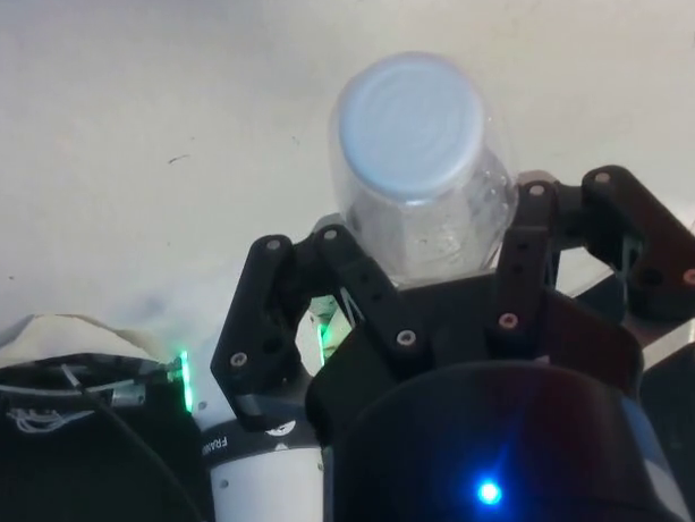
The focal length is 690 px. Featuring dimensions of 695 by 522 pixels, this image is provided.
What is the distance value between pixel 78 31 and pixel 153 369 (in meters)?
0.446

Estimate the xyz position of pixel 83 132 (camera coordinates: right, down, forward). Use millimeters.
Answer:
(-157, -76, 413)

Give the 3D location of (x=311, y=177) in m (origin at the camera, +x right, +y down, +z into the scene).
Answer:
(-0.027, -0.062, 0.510)

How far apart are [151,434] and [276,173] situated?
490 mm

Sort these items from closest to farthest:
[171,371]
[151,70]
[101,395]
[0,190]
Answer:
[151,70]
[0,190]
[171,371]
[101,395]

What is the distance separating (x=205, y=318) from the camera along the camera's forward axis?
25.89 inches

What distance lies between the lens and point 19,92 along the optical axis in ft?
1.220

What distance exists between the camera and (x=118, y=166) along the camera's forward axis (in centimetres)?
45.2

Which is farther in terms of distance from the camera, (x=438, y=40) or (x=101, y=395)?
(x=101, y=395)

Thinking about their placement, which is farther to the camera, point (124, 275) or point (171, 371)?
point (171, 371)

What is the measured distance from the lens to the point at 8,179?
0.444 meters

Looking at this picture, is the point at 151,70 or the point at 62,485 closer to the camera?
the point at 151,70

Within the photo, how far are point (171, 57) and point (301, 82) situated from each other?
7.6 cm

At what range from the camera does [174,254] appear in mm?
584

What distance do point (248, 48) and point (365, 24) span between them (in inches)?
2.51

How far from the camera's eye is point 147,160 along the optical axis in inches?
17.76

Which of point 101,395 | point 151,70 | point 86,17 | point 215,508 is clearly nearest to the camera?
point 86,17

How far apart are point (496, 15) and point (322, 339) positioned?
44.5cm

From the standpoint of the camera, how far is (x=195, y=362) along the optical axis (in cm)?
68.4

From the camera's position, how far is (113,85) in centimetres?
38.1

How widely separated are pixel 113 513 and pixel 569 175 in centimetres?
67.7

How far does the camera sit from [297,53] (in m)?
0.384

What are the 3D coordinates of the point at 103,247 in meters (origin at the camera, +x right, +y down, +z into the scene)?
(-0.194, -0.010, 0.551)
